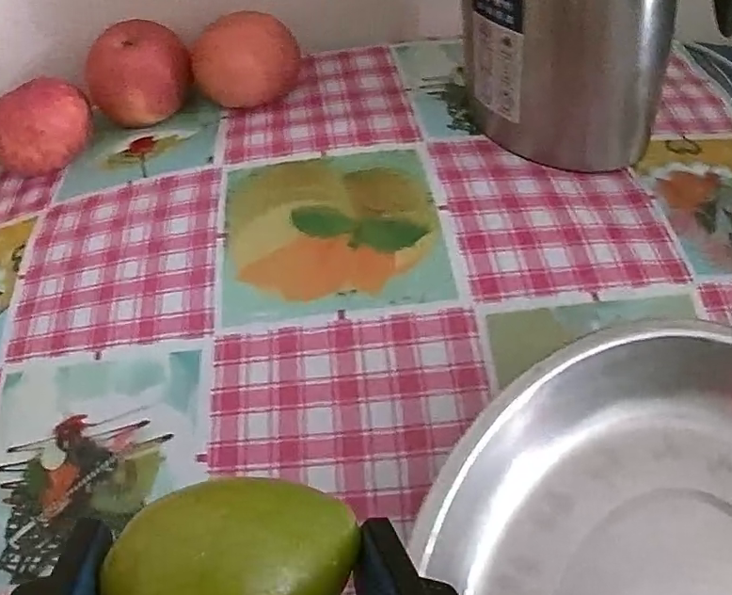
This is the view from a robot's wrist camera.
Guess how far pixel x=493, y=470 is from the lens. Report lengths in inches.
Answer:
7.9in.
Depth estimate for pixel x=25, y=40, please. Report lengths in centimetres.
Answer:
36.2cm.
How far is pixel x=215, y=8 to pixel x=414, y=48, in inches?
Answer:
5.9in.
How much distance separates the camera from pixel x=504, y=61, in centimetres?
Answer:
29.3cm.
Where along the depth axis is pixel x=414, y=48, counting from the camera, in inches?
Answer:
16.3in.
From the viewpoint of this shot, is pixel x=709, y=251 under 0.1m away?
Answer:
No.
